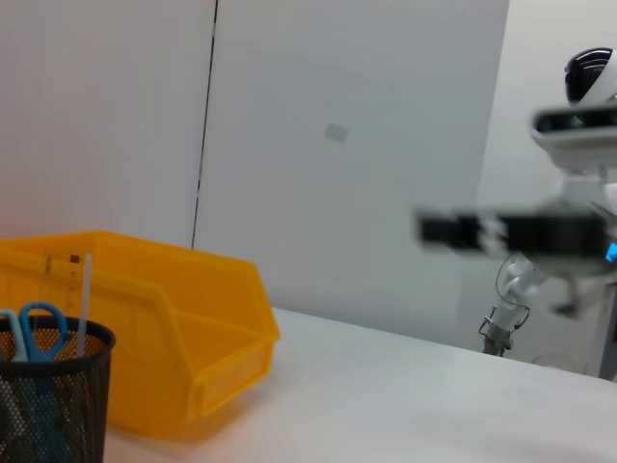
Q1. Looking at this photo, what's the depth of the surface at (350, 62), in centimetres?
A1. around 79 centimeters

Q2. Please determine whether the holder at pixel (48, 406) is closer to the camera than the surface at (194, 309).
A2. yes

Q3. how much behind the surface at (473, 370) is the surface at (246, 76)
[centimetres]
A3. around 14 centimeters

